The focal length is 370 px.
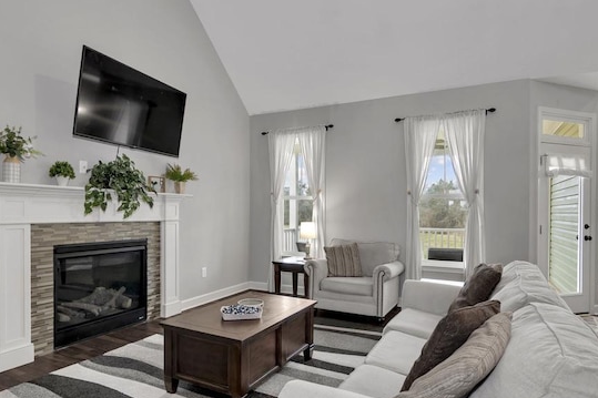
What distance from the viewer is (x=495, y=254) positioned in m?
4.39

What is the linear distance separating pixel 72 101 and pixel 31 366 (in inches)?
90.0

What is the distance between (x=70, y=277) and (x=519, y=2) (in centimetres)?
503

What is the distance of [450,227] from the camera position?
477 centimetres

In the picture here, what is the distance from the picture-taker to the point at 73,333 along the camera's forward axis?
131 inches

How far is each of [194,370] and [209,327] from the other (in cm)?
29

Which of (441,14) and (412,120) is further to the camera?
(412,120)

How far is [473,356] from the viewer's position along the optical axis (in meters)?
1.15

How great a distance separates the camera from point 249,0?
14.6 ft

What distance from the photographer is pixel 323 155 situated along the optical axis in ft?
17.4

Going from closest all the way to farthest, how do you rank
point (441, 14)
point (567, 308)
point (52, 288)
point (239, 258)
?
point (567, 308), point (52, 288), point (441, 14), point (239, 258)

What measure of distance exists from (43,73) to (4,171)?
3.03 ft

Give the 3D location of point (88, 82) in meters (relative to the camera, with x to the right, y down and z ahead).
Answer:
(-1.84, -1.01, 3.27)

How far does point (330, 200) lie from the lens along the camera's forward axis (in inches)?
207

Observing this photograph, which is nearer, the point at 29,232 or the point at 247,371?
the point at 247,371

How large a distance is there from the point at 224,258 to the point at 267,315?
276cm

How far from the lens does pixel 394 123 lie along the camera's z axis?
194 inches

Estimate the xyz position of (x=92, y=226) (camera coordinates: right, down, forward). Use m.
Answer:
(-1.99, 0.27, 3.58)

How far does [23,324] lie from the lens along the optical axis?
2936 millimetres

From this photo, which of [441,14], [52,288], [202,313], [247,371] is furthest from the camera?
[441,14]

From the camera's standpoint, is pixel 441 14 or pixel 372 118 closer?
pixel 441 14

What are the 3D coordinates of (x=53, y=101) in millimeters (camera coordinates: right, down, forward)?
(-2159, -856, 3303)

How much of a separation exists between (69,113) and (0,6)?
0.89m
